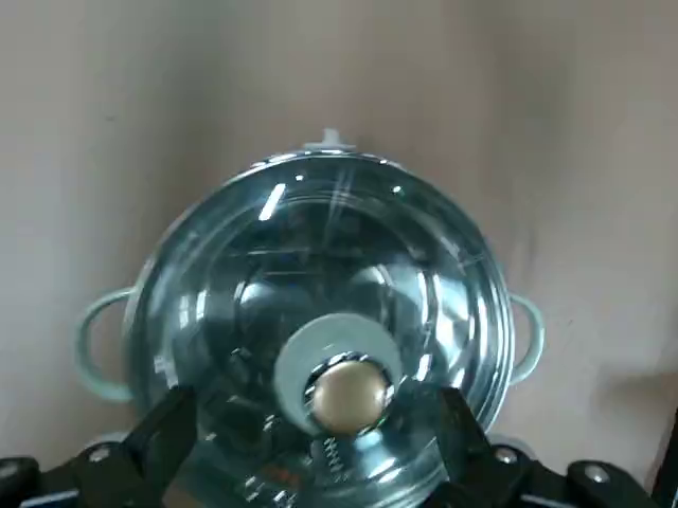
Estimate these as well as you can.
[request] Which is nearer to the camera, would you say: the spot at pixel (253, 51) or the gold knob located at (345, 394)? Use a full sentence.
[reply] Comparing the spot at pixel (253, 51) and the gold knob located at (345, 394), the smaller distance from the camera belongs to the gold knob located at (345, 394).
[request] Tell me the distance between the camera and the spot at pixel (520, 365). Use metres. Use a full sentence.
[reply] The camera is separated from the spot at pixel (520, 365) by 0.299m.
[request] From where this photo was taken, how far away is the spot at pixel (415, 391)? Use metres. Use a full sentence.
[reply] Seen from the camera, the spot at pixel (415, 391) lies at a depth of 0.262m.
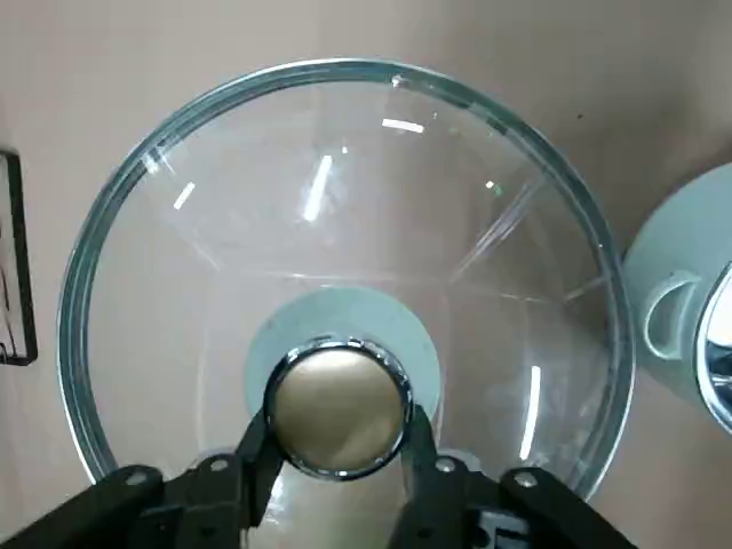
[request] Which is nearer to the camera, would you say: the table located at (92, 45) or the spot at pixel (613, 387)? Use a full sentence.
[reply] Comparing the table located at (92, 45) and the spot at pixel (613, 387), the smaller distance from the camera belongs to the spot at pixel (613, 387).
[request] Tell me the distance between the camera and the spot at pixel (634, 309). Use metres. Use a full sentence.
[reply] The camera is separated from the spot at pixel (634, 309) by 0.393m.
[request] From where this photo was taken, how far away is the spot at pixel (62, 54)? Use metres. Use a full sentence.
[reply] Seen from the camera, the spot at pixel (62, 54) lies at a depth of 0.403m.
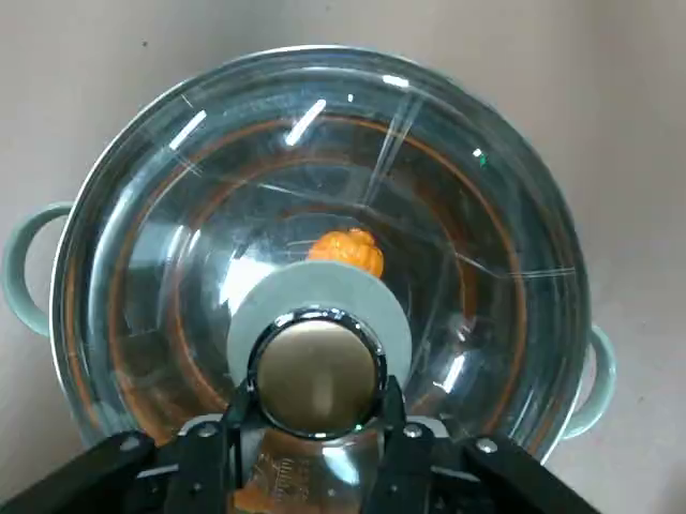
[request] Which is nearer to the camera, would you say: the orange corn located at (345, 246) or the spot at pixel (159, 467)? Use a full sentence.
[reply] Comparing the orange corn located at (345, 246) and the spot at pixel (159, 467), the smaller distance from the camera belongs to the spot at pixel (159, 467).
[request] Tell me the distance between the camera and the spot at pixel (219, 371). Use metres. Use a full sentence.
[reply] The camera is separated from the spot at pixel (219, 371) by 0.216m.
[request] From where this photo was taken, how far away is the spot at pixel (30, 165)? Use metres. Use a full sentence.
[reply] Seen from the camera, the spot at pixel (30, 165) lies at a depth of 0.312m.
